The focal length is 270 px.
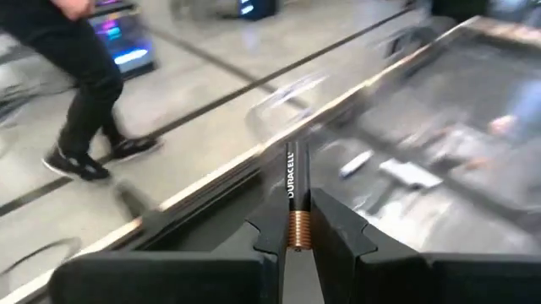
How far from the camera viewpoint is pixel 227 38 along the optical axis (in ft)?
9.248

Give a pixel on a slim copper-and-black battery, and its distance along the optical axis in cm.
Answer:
(291, 179), 9.9 cm

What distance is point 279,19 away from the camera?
3.222m

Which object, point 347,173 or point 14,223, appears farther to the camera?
point 14,223

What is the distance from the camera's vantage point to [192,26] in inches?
123.92

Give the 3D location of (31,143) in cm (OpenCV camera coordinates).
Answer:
(-141.2, -6.8, 158.4)

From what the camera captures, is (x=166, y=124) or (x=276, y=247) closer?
(x=276, y=247)

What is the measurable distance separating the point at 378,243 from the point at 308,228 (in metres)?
0.032

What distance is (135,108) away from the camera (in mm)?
1909

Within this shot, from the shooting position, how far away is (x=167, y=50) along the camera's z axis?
2671 mm

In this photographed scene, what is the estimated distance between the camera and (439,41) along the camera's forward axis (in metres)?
0.554

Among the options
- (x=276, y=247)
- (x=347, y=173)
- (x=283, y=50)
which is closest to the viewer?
(x=276, y=247)

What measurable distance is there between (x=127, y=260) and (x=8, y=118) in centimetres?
246.3

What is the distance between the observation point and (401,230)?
25.3cm

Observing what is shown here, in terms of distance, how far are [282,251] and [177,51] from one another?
9.528 feet

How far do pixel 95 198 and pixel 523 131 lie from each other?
5.013 ft

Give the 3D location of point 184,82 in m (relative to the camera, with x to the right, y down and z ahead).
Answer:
(-0.699, -0.574, 2.161)

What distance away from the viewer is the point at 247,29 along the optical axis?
2.986m
